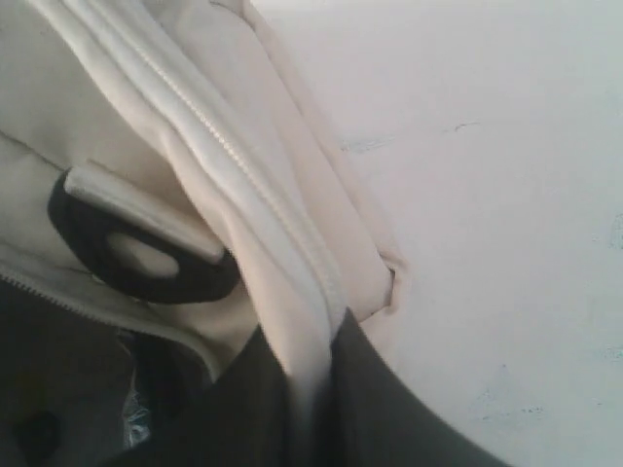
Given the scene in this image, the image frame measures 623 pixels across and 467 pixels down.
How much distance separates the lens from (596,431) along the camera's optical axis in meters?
0.20

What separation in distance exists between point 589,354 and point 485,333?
0.04m

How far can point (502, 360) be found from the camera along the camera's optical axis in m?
0.22

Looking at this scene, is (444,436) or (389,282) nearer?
(444,436)

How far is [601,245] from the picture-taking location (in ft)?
0.70

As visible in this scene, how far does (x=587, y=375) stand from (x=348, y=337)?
0.530 ft

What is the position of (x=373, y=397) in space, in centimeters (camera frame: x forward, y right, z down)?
(7.7, 1.0, 2.9)

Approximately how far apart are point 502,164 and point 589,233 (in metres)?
0.05

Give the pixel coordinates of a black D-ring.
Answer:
(136, 258)

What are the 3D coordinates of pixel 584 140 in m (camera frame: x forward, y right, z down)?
(0.225, 0.127, -0.035)

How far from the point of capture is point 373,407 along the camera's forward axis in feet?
0.24

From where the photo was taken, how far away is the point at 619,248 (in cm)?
21.2

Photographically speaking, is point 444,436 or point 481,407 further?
point 481,407

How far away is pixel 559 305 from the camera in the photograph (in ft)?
0.71

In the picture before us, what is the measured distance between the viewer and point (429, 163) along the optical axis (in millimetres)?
249

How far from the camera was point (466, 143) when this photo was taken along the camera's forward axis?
0.800ft

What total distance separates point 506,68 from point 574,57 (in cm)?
3.0
